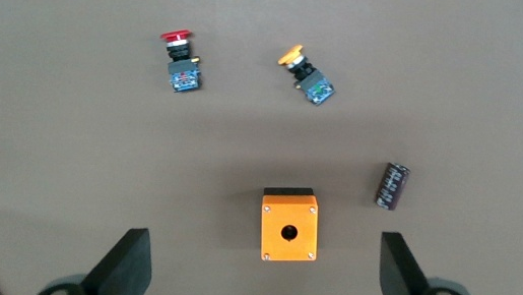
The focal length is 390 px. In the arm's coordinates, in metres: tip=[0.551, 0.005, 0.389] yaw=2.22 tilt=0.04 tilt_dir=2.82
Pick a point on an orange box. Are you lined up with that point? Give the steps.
Orange box: pixel (289, 225)
Going straight down, the gripper lands at: (274, 115)
Error right in the image ≈ 0.017 m
Error up in the image ≈ -0.141 m
Image right, in the arm's axes = (cos(yaw), sin(yaw)) = (cos(2.22), sin(2.22)) = (-0.605, 0.797)
Image up, in the arm's axes = (-sin(yaw), cos(yaw)) = (-0.797, -0.605)
Move = error right × image right + error up × image up = 0.017 × (-0.605, 0.797) + (-0.141) × (-0.797, -0.605) = (0.102, 0.099) m
Target = tip + move = (0.551, 0.005) + (0.102, 0.099) = (0.653, 0.104) m
Distance to move = √(0.102² + 0.099²) = 0.142 m
Lined up (within 0.02 m)? 0.142 ≥ 0.02, so no
